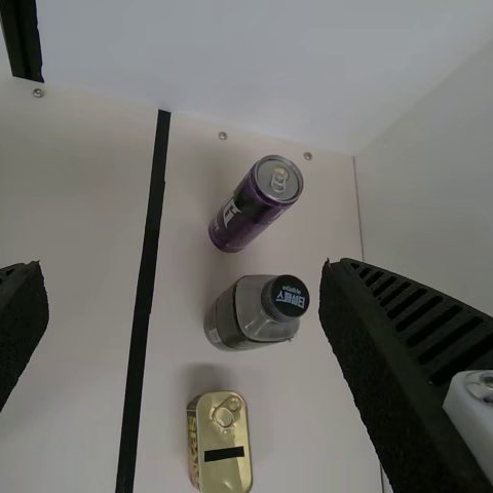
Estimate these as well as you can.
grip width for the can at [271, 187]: 5.1 centimeters.
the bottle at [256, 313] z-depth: 36.5 centimeters.
